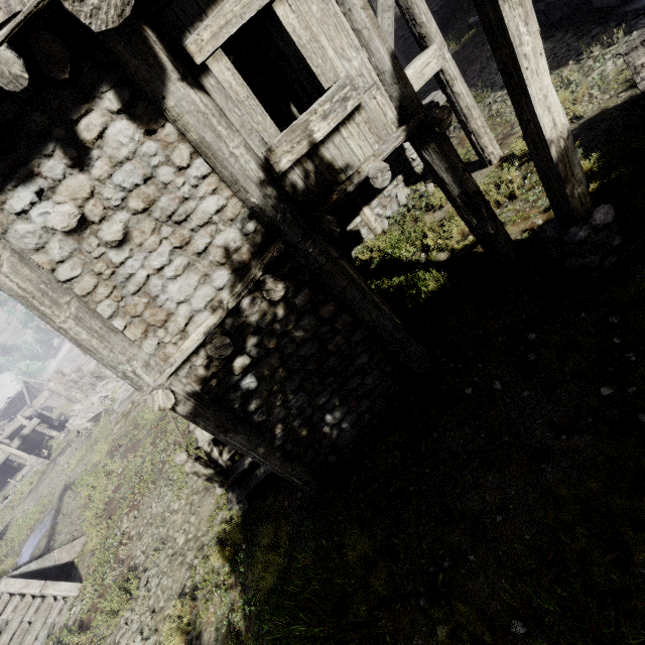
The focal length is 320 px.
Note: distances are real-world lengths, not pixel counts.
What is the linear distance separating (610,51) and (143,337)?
10401 millimetres

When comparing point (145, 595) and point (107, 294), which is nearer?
point (107, 294)

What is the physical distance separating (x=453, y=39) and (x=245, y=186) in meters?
15.0

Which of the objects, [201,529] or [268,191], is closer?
[268,191]

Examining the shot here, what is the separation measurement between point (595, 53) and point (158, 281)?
9945 millimetres

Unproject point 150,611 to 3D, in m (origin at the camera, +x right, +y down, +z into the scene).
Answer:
(-3.78, 6.35, 7.10)

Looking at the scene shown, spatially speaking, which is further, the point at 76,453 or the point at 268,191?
the point at 76,453

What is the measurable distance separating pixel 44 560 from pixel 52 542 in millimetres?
3714

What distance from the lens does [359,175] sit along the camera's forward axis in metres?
4.14

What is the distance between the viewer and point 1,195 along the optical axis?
3258 millimetres

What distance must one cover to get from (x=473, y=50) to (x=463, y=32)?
2.15 meters

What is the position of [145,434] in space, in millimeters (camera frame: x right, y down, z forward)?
(-7978, 5069, 14547)

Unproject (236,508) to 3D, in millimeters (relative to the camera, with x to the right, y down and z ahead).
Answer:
(-1940, 4187, 7262)

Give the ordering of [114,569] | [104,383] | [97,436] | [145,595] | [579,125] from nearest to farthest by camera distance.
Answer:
[579,125] < [145,595] < [114,569] < [97,436] < [104,383]

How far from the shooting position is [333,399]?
199 inches

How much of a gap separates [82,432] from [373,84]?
26.7 m

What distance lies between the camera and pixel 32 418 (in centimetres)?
2748

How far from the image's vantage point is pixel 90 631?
794 cm

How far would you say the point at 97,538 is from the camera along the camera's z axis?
1060cm

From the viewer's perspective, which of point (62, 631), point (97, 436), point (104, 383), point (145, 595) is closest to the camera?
point (145, 595)

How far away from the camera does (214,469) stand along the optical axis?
723 cm

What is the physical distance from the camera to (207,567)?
22.5 ft

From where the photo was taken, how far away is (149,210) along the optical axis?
12.0ft
